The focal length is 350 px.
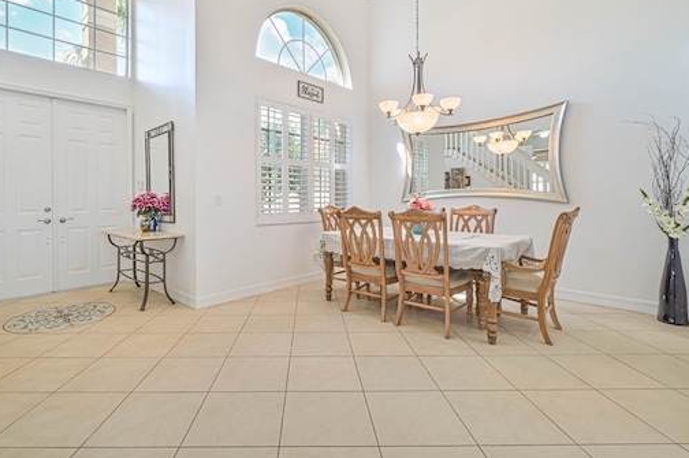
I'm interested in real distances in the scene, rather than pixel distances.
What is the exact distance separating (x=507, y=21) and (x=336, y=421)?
4721 millimetres

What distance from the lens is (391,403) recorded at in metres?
1.98

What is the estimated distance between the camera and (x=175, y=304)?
3681mm

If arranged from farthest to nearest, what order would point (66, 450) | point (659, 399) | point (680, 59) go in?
point (680, 59) > point (659, 399) > point (66, 450)

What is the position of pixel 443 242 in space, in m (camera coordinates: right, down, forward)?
(0.74, 0.09, 2.81)

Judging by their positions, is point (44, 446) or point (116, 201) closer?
point (44, 446)

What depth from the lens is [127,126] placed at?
436cm

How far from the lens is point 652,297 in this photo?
3.69 meters

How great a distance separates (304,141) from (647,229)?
3752 millimetres

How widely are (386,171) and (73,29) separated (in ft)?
15.3

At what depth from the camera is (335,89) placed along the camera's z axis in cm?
506

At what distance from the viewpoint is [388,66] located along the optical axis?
17.6 ft

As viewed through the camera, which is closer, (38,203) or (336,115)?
(38,203)

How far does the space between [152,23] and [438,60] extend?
3.76m

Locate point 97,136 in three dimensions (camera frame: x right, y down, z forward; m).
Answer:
(-3.21, -1.21, 4.14)

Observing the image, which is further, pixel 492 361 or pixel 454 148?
pixel 454 148

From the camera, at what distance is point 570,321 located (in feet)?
11.2

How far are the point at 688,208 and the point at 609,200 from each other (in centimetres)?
64

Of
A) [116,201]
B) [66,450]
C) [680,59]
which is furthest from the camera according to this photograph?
[116,201]

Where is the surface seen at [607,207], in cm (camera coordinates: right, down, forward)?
(263, -24, 385)

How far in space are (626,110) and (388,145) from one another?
2741mm

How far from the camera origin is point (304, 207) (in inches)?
185

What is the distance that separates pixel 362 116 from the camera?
5.55m
